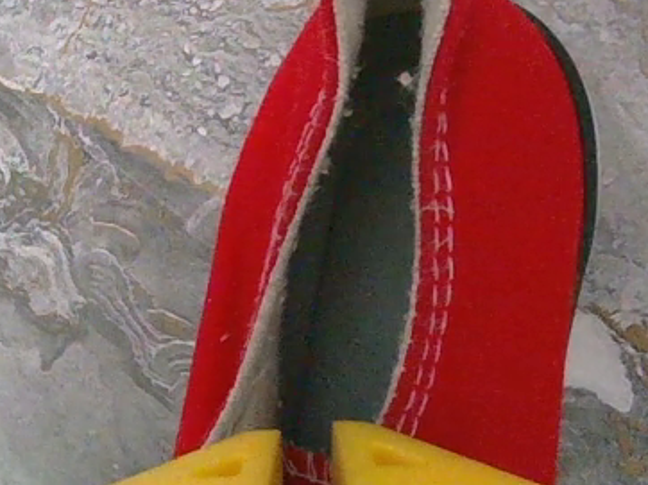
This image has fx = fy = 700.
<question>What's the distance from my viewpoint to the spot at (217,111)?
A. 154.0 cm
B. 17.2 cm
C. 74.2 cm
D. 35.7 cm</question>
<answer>B</answer>
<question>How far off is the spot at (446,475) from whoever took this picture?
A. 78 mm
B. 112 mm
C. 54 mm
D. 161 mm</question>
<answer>A</answer>
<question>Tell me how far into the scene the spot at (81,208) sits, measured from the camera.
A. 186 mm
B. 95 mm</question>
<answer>A</answer>
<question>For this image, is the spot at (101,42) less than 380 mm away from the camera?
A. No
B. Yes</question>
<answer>B</answer>
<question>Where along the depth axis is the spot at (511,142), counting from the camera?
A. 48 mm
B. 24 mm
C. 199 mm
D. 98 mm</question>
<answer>D</answer>
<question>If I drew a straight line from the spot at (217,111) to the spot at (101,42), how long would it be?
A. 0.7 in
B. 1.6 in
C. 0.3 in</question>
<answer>B</answer>
